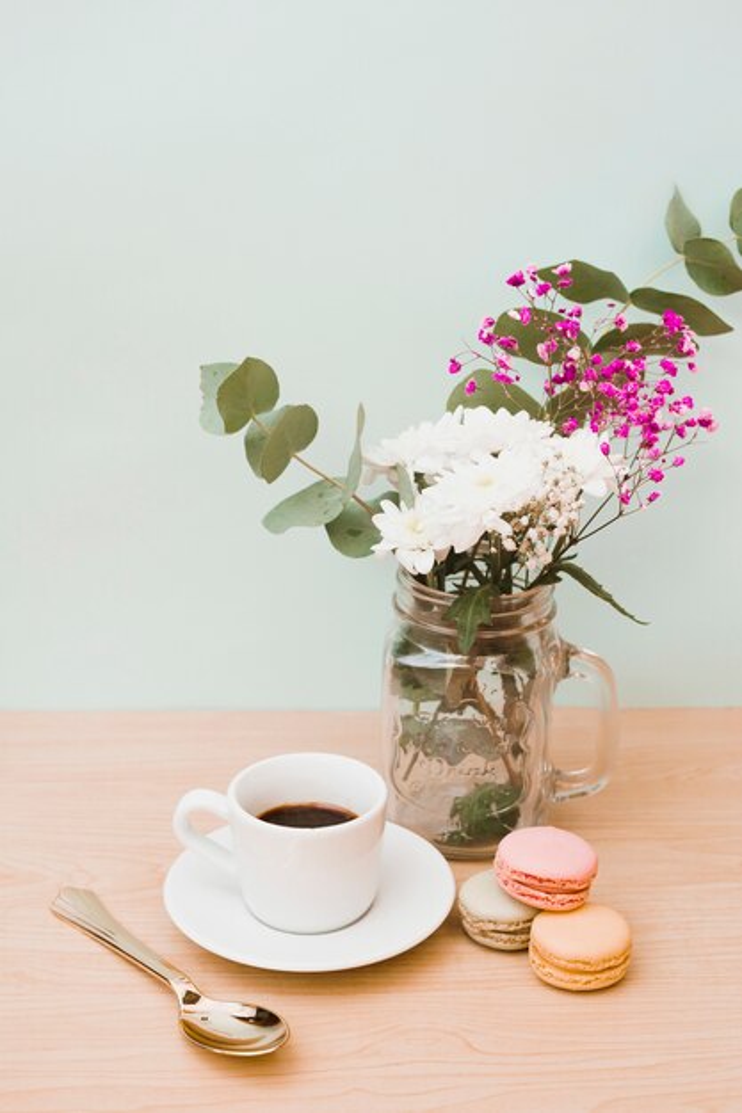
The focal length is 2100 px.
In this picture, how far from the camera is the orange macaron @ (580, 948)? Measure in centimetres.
Approx. 90.5 cm.
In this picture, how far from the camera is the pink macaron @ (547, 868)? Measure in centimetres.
Approx. 93.0 cm.
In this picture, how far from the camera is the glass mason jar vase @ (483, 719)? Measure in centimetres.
Approx. 100.0 cm.
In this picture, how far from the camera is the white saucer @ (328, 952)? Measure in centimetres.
Approx. 91.5 cm.
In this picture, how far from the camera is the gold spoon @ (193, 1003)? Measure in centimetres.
Approx. 88.5 cm.
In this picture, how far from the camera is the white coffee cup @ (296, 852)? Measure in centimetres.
Approx. 91.1 cm.
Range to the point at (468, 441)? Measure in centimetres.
Approx. 96.8 cm.
